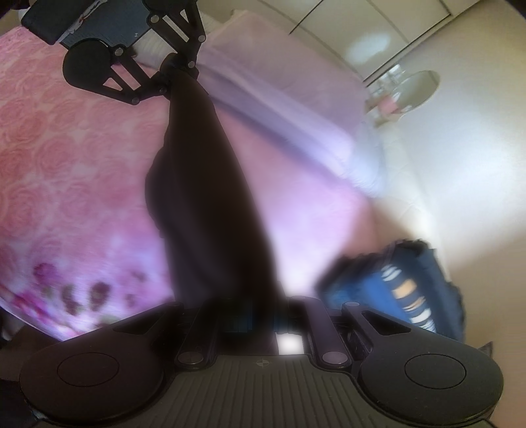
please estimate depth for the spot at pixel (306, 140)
949 mm.
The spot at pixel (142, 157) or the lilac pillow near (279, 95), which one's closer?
The spot at pixel (142, 157).
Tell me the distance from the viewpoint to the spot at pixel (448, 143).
1133 mm.
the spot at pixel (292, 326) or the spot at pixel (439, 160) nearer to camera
The spot at pixel (292, 326).
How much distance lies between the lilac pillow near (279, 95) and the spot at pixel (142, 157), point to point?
529 mm.
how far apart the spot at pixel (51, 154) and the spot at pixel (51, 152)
7 mm.
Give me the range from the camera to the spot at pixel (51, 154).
433 mm.
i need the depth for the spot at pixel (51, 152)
435 mm.
